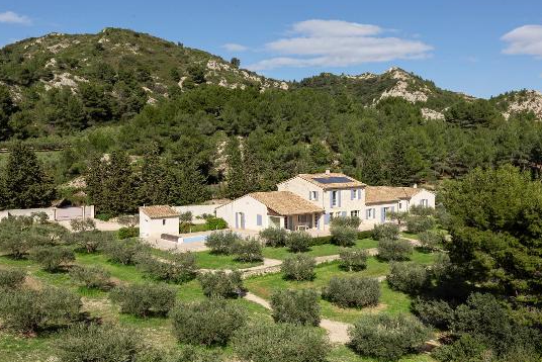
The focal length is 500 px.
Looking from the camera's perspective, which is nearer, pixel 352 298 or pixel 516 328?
pixel 516 328

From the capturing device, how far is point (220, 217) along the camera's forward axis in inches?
1742

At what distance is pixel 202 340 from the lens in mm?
16847

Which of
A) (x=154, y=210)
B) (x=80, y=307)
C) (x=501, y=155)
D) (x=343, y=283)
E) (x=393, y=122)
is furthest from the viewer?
(x=393, y=122)

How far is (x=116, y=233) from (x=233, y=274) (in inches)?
765

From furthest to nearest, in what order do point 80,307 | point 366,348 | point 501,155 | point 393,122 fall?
1. point 393,122
2. point 501,155
3. point 80,307
4. point 366,348

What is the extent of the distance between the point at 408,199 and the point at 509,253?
32140mm

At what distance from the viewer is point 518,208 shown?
1646 centimetres

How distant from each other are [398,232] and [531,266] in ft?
68.1

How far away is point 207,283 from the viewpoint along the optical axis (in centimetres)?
2277

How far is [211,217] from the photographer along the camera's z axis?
4511 cm

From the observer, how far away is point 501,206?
17.2 meters

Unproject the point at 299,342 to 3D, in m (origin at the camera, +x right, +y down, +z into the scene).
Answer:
(0.80, 4.46, 13.78)

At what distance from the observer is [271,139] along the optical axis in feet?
215

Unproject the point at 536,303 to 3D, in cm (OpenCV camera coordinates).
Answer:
(899, 416, 1676)

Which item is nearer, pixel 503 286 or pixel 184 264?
pixel 503 286

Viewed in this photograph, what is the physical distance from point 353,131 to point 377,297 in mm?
51746

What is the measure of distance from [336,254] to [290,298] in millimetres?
13299

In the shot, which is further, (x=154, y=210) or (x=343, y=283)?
(x=154, y=210)

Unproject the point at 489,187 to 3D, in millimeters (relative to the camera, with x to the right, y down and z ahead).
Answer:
(8271, 247, 18654)

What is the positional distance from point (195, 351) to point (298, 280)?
12.0 m

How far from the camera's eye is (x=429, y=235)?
33.4 m

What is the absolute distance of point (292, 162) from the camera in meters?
61.2
